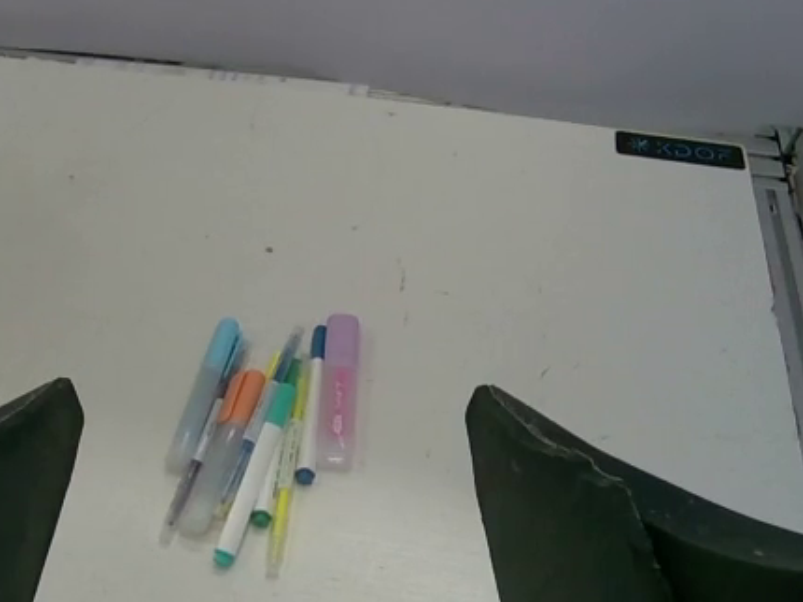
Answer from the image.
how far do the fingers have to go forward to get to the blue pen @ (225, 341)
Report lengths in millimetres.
237

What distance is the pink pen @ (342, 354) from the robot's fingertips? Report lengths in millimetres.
377

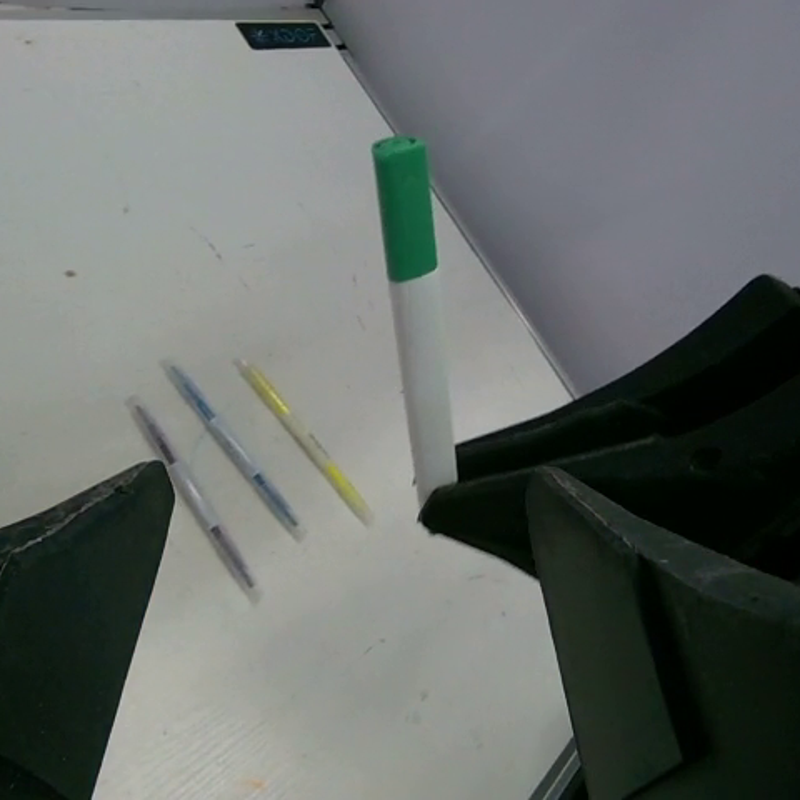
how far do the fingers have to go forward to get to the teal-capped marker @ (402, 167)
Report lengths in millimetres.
43

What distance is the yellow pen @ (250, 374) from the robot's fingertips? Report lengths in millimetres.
341

